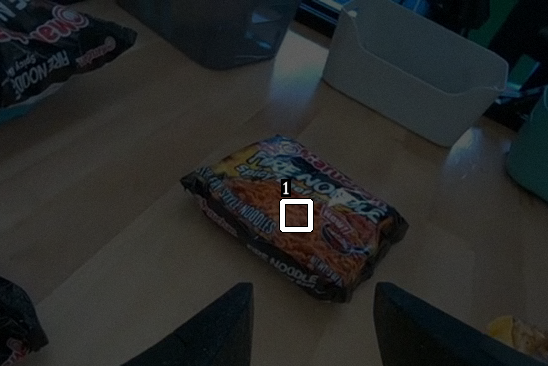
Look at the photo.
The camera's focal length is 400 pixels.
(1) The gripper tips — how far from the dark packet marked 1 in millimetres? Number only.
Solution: 156
